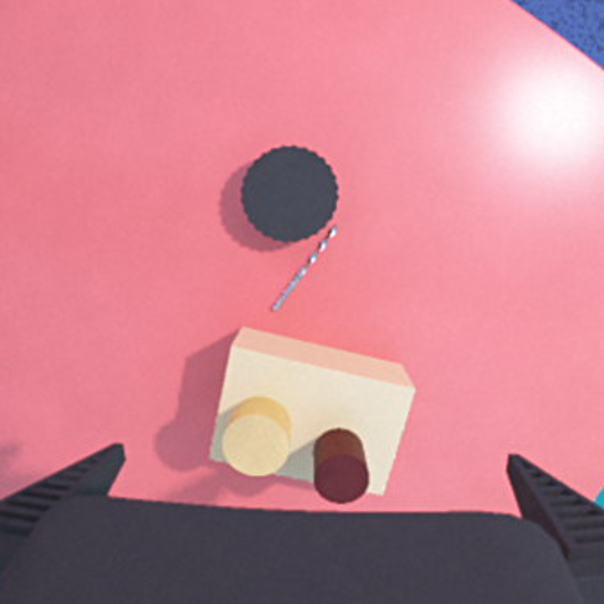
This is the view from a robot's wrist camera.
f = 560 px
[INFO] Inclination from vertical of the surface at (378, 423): 90°
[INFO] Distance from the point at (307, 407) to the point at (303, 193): 9.0 cm
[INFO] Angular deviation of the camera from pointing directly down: 10°
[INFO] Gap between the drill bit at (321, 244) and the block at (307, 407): 1.1 cm
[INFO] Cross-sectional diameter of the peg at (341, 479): 2.2 cm
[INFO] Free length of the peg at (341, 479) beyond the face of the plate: 2.7 cm
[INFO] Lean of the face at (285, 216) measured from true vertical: 90°
